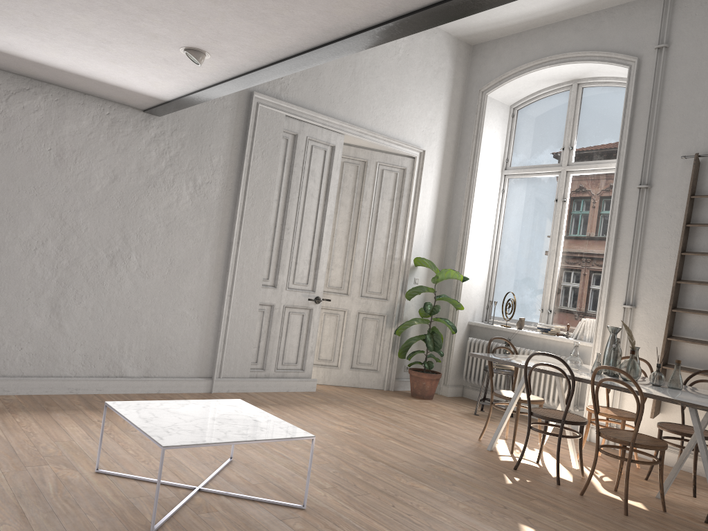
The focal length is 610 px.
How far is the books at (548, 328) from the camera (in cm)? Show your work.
Edge pixels: (536, 326), (560, 329)
Physical size ≈ 26.4 cm
Apparent size = sqrt((560 - 536)^2 + (329 - 326)^2) = 24 px
Distance = focal length * physical size / apparent size = 610 * 26.4 / 24 = 671.0 cm
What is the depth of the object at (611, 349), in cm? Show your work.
Edge pixels: (616, 326), (611, 366)
Physical size ≈ 32.5 cm
Apparent size = sqrt((616 - 611)^2 + (366 - 326)^2) = 40 px
Distance = focal length * physical size / apparent size = 610 * 32.5 / 40 = 495.6 cm
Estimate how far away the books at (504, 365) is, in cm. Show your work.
Edge pixels: (492, 364), (514, 367)
Physical size ≈ 23.9 cm
Apparent size = sqrt((514 - 492)^2 + (367 - 364)^2) = 22 px
Distance = focal length * physical size / apparent size = 610 * 23.9 / 22 = 662.7 cm
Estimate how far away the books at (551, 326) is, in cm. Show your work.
Edge pixels: (536, 326), (565, 325)
Physical size ≈ 32.4 cm
Apparent size = sqrt((565 - 536)^2 + (326 - 325)^2) = 29 px
Distance = focal length * physical size / apparent size = 610 * 32.4 / 29 = 681.5 cm
